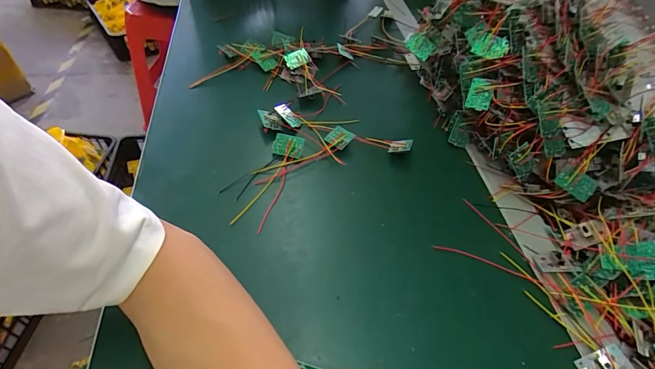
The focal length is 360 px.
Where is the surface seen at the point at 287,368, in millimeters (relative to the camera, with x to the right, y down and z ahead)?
(-26, 118, 233)

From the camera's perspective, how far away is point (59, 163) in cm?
22.7

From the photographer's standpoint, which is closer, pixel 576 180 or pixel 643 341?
pixel 643 341

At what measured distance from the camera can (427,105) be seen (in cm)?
51.3

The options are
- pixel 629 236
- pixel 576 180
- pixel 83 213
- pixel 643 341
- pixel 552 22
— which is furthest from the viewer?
pixel 552 22

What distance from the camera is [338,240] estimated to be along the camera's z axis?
0.372 meters

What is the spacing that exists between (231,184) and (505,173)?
323 millimetres

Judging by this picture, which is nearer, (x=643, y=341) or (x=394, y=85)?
(x=643, y=341)

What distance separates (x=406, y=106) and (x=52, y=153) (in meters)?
0.446

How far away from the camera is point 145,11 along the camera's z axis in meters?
1.257

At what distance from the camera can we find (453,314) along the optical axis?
0.323 m

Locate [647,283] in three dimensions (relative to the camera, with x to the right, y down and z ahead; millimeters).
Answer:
(275, 85, 312)

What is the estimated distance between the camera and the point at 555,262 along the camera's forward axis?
350 mm

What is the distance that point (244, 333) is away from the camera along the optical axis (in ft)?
0.784

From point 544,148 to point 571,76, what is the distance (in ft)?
0.298

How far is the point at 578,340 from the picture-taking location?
0.312 metres

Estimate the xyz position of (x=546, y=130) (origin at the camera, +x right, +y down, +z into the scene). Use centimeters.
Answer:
(22.8, -5.6, 37.8)

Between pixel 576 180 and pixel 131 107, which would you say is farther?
pixel 131 107

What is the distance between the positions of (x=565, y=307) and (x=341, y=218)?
220mm

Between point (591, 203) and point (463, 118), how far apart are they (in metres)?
0.170

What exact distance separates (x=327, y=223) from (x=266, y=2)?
1.894ft

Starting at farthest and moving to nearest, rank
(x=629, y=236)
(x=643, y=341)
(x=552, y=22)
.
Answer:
(x=552, y=22)
(x=629, y=236)
(x=643, y=341)

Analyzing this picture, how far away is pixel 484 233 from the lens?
0.380 meters
